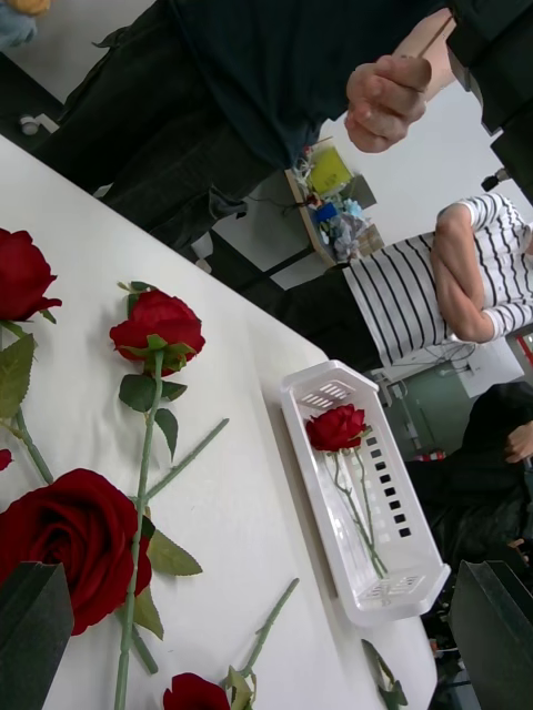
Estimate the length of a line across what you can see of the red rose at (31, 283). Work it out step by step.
True size ≈ 5.4 cm
Opposite edges: (31, 239), (31, 316)
Size in pixels = 316 - 239 = 77 px
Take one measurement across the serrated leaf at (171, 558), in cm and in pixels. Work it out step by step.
True size ≈ 2.6 cm
Opposite edges: (161, 572), (180, 548)
Size in pixels = √((180 - 161)² + (572 - 548)²) = 31 px
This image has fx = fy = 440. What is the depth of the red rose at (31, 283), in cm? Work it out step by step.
Depth = focal length × true size / size in pixels = 440 × 5.4 / 77 = 30.9 cm
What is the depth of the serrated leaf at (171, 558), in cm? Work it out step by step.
Depth = focal length × true size / size in pixels = 440 × 2.6 / 31 = 36.9 cm
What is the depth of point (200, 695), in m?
0.297
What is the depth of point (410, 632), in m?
0.807
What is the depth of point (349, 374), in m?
0.745
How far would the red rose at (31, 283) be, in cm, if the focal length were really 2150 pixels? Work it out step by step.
Depth = focal length × true size / size in pixels = 2150 × 5.4 / 77 = 150.8 cm
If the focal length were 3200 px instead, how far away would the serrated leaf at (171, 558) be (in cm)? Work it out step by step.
Depth = focal length × true size / size in pixels = 3200 × 2.6 / 31 = 268.4 cm
